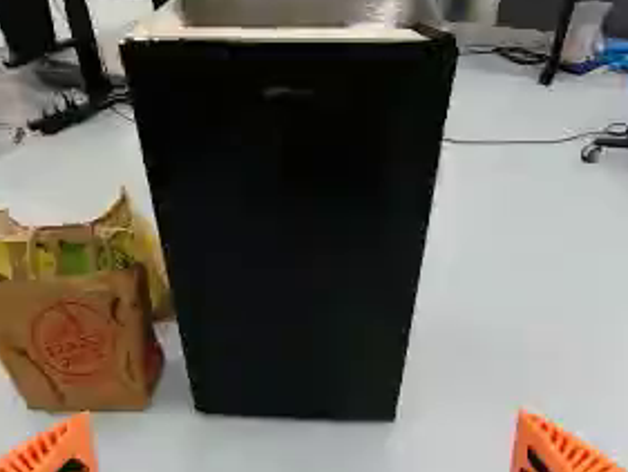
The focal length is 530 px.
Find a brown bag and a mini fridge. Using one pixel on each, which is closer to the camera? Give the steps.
Brown bag: at (77, 345), depth: about 114.8 cm
Mini fridge: at (289, 104), depth: about 74.4 cm
Compare the depths: 74.4 < 114.8
Closer to the camera: mini fridge
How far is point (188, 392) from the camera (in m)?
1.254
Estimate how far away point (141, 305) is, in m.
1.155
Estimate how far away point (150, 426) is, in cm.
118.1
